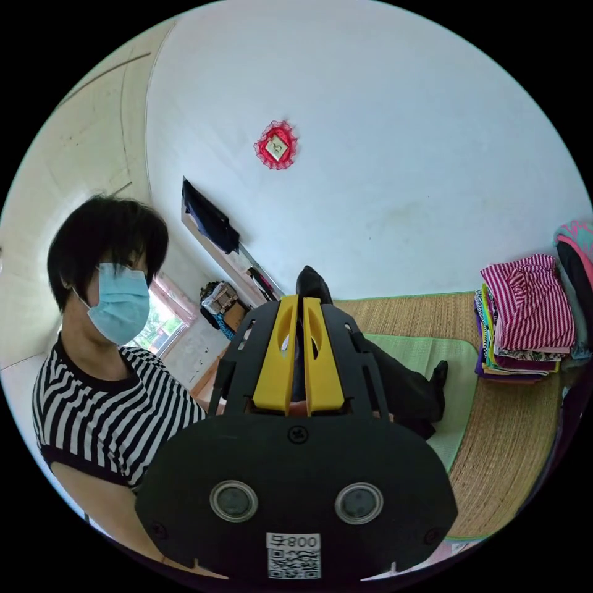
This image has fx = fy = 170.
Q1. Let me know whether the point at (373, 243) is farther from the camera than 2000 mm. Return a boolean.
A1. false

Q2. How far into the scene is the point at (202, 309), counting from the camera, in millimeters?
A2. around 3407 mm

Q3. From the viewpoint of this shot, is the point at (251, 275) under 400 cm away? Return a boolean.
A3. true

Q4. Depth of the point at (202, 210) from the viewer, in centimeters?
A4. around 140.8 cm

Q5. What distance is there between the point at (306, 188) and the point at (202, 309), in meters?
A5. around 3.421 m

